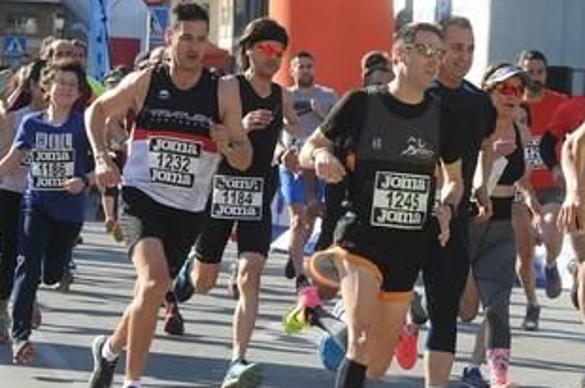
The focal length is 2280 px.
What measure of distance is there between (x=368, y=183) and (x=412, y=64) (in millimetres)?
518

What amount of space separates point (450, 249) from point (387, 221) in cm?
107

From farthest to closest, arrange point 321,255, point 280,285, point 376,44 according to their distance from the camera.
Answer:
point 376,44 > point 280,285 > point 321,255

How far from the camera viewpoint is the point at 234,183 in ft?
40.3

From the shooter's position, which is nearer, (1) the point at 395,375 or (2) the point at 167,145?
(2) the point at 167,145

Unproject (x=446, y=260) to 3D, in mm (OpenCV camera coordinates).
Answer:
(694, 302, 10284)

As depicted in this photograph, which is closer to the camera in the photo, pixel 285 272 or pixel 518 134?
pixel 518 134

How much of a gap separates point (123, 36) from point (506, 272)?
31.7 metres

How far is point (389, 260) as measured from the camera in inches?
370

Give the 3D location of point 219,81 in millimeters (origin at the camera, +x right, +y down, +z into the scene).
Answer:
(-347, -537, 10940)

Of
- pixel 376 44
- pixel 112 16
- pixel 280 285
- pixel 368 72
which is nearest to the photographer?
pixel 368 72

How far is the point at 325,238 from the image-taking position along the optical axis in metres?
11.9

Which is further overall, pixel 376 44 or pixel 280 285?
pixel 376 44

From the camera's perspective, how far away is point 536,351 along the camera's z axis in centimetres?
1471

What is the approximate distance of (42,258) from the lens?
1334 centimetres

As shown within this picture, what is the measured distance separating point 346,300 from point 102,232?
56.5ft

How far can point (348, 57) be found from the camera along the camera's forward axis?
2383 centimetres

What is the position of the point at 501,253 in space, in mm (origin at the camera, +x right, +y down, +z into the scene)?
(1132, 323, 12361)

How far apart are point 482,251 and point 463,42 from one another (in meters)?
1.84

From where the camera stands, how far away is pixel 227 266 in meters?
21.2

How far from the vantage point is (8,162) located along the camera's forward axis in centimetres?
1361

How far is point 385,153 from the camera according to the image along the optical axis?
30.7 ft

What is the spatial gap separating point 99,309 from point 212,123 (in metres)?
5.84
